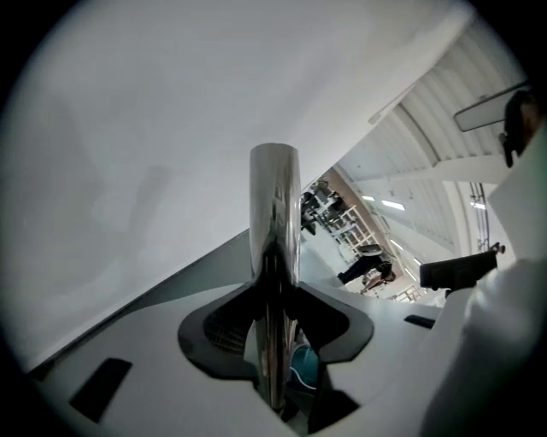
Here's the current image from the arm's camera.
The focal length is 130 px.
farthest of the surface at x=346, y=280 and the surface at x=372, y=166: the surface at x=372, y=166
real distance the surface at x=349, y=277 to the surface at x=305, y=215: 1.4 meters
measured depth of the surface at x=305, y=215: 2.2 meters
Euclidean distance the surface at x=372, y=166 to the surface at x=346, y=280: 3.6 meters
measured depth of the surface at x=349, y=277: 2.0 meters
